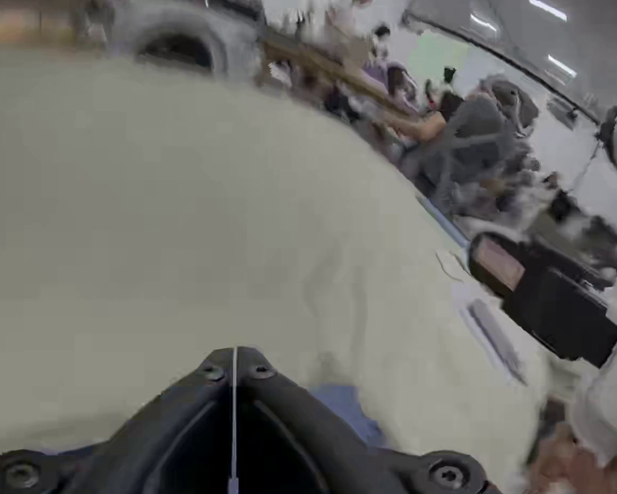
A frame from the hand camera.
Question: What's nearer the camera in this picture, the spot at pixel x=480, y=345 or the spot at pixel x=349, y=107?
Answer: The spot at pixel x=480, y=345, I think.

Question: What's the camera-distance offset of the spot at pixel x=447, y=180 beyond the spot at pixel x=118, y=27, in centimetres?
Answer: Roughly 55.2 cm farther from the camera.

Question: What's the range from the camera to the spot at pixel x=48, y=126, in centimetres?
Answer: Depth: 28.6 cm.

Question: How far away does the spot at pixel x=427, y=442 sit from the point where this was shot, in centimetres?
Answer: The camera is 27.5 cm from the spot at pixel x=427, y=442.

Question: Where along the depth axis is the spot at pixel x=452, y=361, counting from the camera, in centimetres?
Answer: Roughly 39.8 cm.

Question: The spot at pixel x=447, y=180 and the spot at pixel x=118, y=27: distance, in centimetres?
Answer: Around 149.1 cm, point to point.

